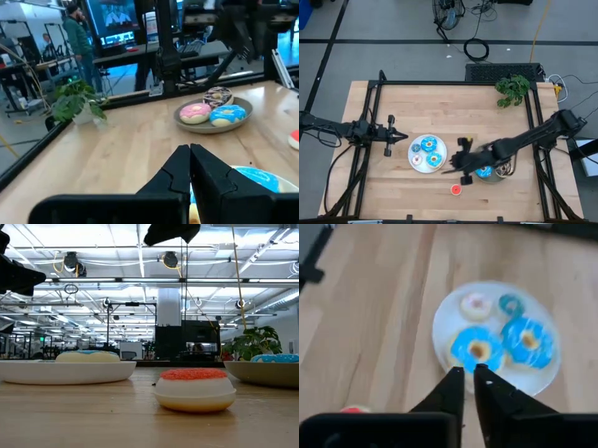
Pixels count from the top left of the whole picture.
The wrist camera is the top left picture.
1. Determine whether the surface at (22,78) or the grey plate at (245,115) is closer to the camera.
grey plate at (245,115)
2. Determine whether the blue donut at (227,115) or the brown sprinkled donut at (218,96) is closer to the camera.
blue donut
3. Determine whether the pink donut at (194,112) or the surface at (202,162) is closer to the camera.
surface at (202,162)
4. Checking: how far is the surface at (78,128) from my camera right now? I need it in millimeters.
658
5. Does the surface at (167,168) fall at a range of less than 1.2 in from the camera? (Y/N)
N
